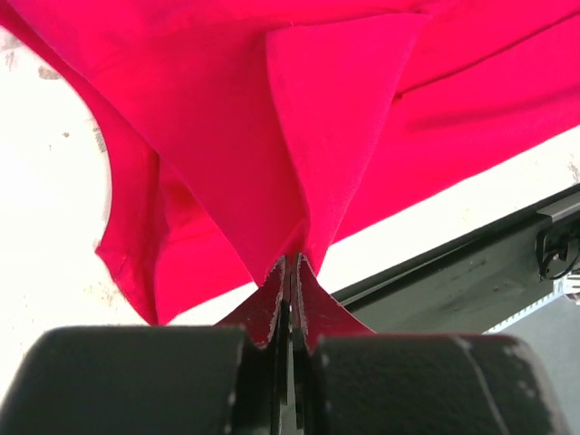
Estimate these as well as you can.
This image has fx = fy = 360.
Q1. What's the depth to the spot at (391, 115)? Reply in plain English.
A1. The distance between the camera and the spot at (391, 115) comes out to 285 millimetres.

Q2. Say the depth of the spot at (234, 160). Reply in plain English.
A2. From where the picture was taken, the spot at (234, 160) is about 225 millimetres away.

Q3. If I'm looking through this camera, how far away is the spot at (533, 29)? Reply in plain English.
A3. From the viewpoint of this photo, the spot at (533, 29) is 327 millimetres away.

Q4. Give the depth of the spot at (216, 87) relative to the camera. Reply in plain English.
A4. Measured from the camera, the spot at (216, 87) is 230 millimetres away.

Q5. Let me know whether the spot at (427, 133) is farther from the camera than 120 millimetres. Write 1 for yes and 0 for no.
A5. 1

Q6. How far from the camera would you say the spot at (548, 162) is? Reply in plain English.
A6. The distance between the lens and the spot at (548, 162) is 395 millimetres.

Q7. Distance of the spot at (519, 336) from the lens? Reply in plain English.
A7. The z-distance from the camera to the spot at (519, 336) is 465 millimetres.

